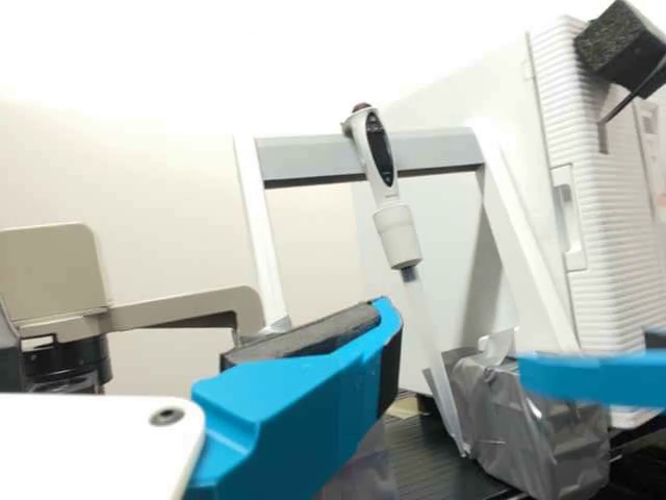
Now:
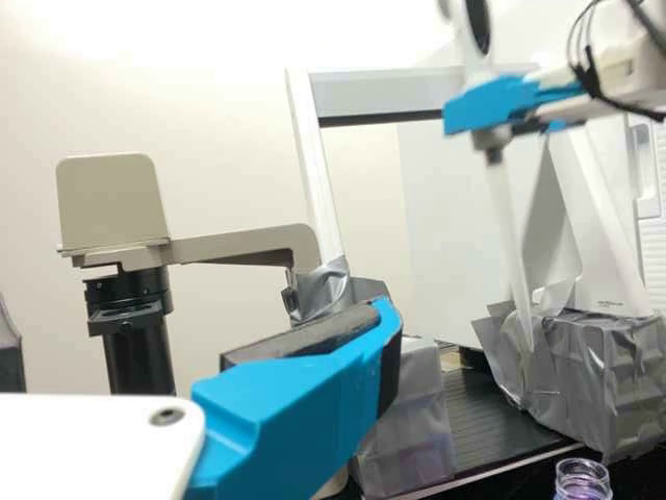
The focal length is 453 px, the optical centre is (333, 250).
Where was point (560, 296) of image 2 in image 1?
[502, 345]
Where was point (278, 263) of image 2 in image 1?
[222, 325]
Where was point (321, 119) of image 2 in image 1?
[266, 181]
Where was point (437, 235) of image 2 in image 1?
[390, 283]
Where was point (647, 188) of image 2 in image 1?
[574, 242]
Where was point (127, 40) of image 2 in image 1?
[86, 90]
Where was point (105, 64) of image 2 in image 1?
[62, 113]
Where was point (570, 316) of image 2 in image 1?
[511, 365]
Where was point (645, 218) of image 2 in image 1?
[574, 270]
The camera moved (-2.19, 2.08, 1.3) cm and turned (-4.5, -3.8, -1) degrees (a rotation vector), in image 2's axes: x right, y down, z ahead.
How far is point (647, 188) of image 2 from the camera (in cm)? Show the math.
In image 1: (574, 242)
Lens distortion: small
With the camera's turn undone = (574, 242) rotated by (4.5, 3.8, 1) degrees = (616, 210)
Shift in x = 616 − 647 = -31 px
Pixels from centre = 616 − 333 = 283 px
Depth = (focal length × move right − pixels from centre × move ahead) / shift = (453 × (-2.19) − 283 × 1.3) / (-31) = (-992.07 − 367.9) / (-31) = -1359.97 / (-31) = 43.9 cm
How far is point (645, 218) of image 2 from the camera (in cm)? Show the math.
In image 1: (574, 270)
Lens distortion: small
With the camera's turn undone = (574, 270) rotated by (4.5, 3.8, 1) degrees = (614, 239)
Shift in x = 614 − 645 = -31 px
Pixels from centre = 614 − 333 = 281 px
Depth = (focal length × move right − pixels from centre × move ahead) / shift = (453 × (-2.19) − 281 × 1.3) / (-31) = (-992.07 − 365.3) / (-31) = -1357.37 / (-31) = 43.8 cm
